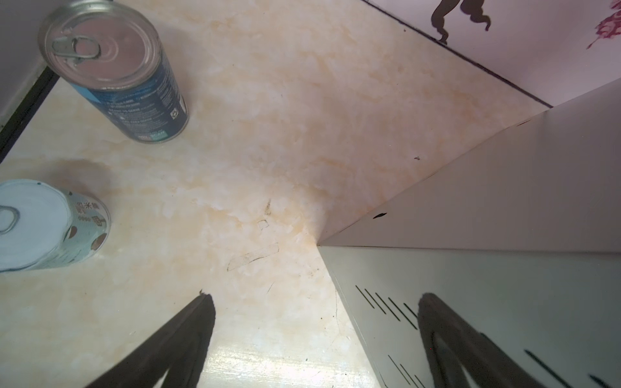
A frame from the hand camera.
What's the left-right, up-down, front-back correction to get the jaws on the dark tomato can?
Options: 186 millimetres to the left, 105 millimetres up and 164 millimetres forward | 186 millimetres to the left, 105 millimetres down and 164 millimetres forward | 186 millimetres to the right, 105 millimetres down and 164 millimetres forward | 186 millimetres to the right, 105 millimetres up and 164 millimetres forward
186 millimetres to the left, 105 millimetres up and 164 millimetres forward
